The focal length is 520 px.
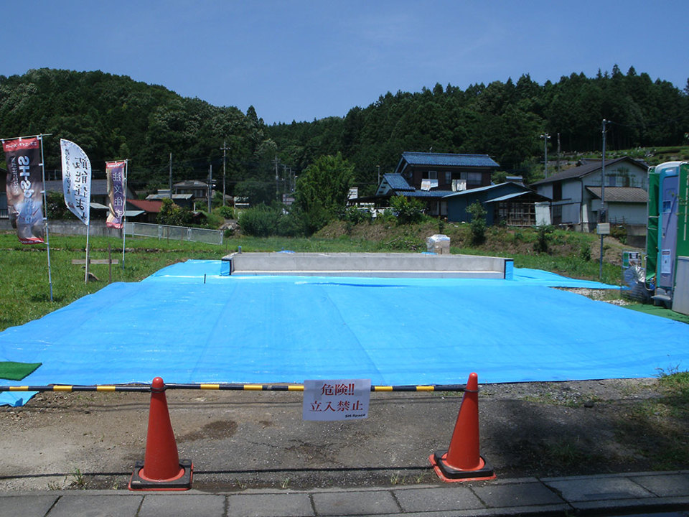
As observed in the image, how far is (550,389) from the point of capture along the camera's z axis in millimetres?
5359

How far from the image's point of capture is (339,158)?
40031 mm

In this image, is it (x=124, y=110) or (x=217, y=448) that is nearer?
(x=217, y=448)

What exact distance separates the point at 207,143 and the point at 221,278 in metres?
55.3

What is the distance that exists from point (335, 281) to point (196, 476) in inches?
361

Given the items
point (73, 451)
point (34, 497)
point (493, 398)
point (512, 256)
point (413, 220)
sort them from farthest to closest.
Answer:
point (413, 220), point (512, 256), point (493, 398), point (73, 451), point (34, 497)

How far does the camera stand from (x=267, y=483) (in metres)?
3.32

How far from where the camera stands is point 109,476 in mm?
3350

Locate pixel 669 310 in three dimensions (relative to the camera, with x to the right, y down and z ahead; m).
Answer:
(5.96, 0.95, 9.47)

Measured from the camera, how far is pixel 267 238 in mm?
31031

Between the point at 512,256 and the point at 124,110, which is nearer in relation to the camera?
the point at 512,256

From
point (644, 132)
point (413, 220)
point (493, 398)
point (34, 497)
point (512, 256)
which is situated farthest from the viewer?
point (644, 132)

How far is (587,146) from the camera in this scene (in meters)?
66.1

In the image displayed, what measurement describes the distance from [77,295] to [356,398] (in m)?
8.66

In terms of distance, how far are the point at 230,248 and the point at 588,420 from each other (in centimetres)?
2133

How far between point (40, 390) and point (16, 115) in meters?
60.7

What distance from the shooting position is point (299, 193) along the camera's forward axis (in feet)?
127

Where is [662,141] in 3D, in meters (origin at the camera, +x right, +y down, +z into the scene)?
(37.11, -13.63, 60.41)

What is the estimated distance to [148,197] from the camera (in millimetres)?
58469

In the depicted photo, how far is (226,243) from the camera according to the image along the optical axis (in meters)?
28.2

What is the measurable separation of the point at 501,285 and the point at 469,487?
9.62 meters

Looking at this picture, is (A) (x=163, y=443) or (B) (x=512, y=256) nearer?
(A) (x=163, y=443)

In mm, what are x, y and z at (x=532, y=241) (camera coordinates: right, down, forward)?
(8469, -761, 23328)
